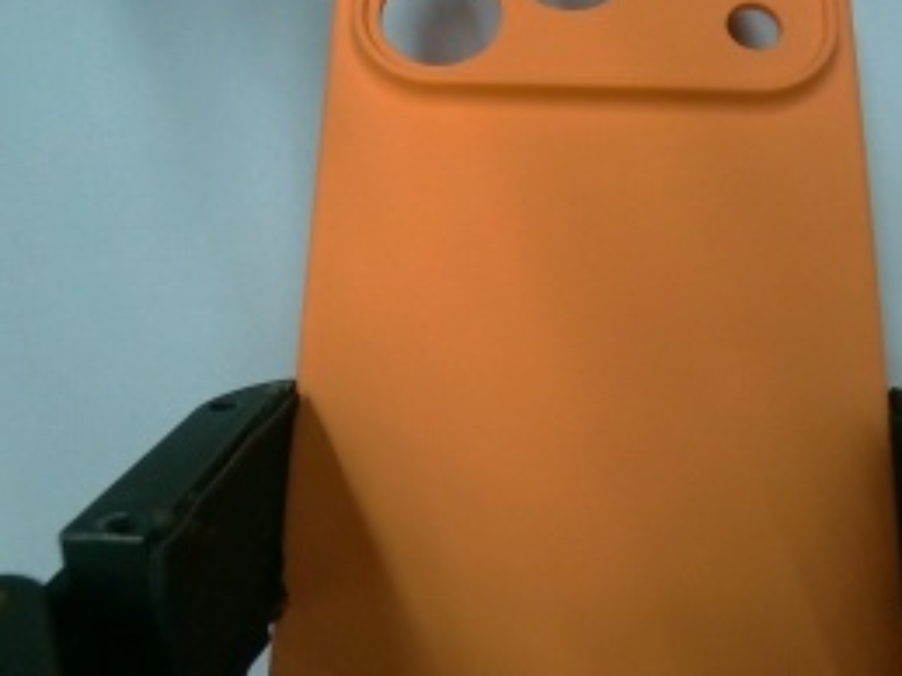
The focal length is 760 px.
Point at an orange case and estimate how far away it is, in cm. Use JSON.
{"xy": [597, 576], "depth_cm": 7.8}
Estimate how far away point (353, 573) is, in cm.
7.9
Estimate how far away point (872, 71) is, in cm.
13.5
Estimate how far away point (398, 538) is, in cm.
8.0
